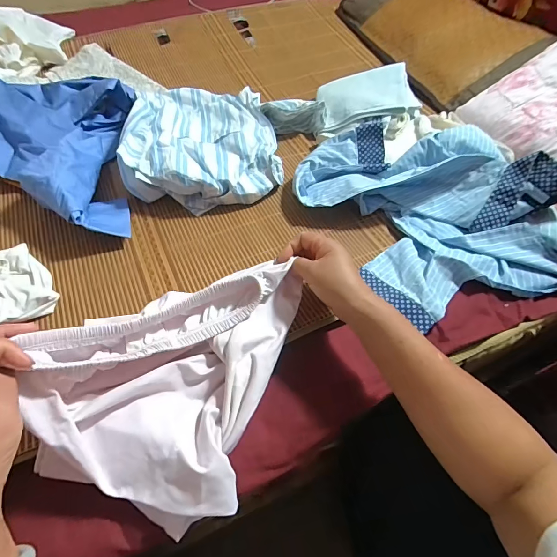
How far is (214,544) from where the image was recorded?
0.603 m

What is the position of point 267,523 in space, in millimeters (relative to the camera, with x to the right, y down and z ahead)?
(-20, 404, 602)

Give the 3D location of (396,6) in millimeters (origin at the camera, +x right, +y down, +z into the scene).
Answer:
(317, -737, 956)

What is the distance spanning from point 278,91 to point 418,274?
593 mm

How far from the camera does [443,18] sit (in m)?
0.886

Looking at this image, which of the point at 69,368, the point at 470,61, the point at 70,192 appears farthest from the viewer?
the point at 470,61

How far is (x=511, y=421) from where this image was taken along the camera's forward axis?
351 millimetres

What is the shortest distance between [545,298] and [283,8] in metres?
1.012

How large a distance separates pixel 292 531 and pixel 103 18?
53.75 inches

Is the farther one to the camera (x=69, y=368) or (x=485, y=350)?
(x=485, y=350)

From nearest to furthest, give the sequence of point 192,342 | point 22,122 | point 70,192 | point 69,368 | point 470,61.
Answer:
1. point 69,368
2. point 192,342
3. point 70,192
4. point 22,122
5. point 470,61

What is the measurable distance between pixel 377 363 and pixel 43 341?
1.125 feet

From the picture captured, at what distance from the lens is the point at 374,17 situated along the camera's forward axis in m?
1.003

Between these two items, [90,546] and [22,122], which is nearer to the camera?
[90,546]

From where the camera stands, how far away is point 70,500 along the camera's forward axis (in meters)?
0.356

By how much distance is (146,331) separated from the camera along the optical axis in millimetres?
406

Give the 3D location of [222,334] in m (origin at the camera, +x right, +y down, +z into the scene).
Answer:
(-0.066, 0.065, 0.414)

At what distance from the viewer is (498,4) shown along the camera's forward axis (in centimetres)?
96.7

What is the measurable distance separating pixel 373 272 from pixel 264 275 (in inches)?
7.23

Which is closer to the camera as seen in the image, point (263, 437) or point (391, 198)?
point (263, 437)

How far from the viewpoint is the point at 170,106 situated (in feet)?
2.273

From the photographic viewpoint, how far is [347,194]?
0.582 metres

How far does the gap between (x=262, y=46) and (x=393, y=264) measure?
0.782 metres
